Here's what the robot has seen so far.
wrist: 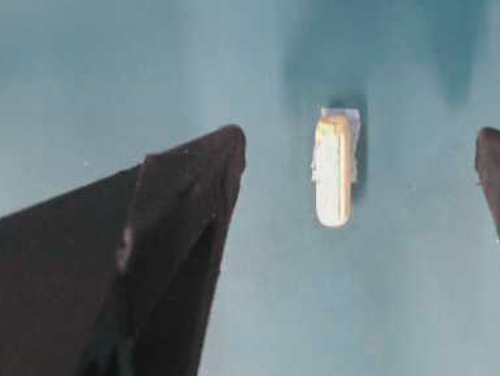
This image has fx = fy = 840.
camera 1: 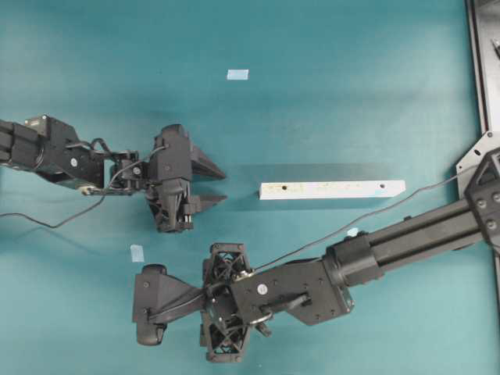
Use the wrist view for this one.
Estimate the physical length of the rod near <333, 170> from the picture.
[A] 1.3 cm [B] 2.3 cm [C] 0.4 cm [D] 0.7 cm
B
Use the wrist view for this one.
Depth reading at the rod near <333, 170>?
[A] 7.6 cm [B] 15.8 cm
B
